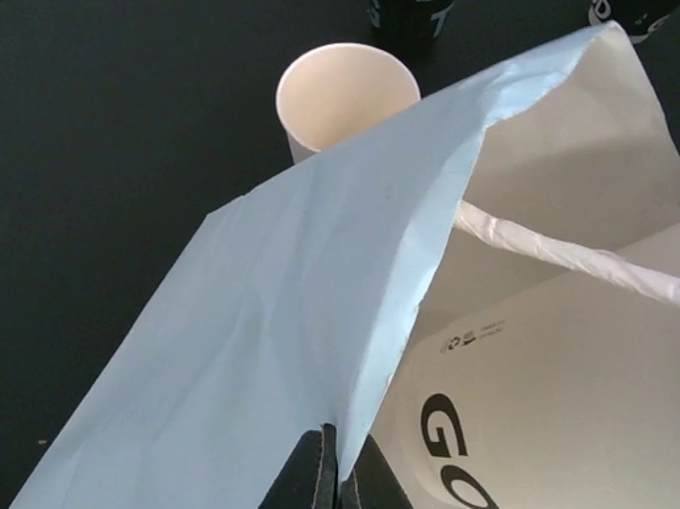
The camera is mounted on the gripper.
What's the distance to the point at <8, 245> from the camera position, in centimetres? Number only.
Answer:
38.9
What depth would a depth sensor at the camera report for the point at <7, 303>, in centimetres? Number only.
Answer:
37.0
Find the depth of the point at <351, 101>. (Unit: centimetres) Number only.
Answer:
36.2
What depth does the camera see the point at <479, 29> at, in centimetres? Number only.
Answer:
50.0
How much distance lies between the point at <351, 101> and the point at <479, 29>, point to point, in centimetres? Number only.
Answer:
21.5
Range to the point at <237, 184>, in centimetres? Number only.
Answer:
41.9
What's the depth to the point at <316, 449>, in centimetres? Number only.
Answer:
7.9
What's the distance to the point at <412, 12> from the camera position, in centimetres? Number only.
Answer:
42.6
